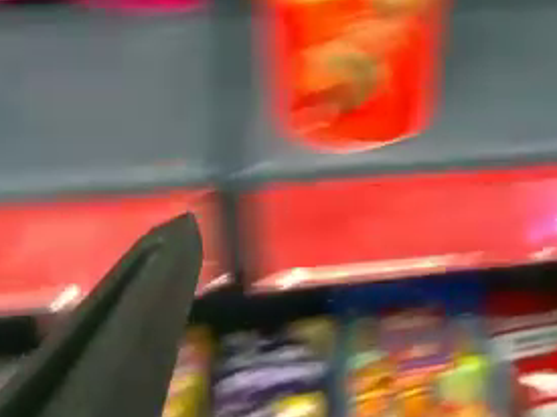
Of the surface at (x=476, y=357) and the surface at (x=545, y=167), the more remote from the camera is the surface at (x=476, y=357).
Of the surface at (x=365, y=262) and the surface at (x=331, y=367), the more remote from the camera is the surface at (x=331, y=367).
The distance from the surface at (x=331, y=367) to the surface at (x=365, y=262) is 408 mm.
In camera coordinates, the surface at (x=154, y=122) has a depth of 295 mm.
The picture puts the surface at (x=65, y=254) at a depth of 266 mm.
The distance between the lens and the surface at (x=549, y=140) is 259 mm.
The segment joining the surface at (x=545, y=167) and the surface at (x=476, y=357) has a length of 416 mm.
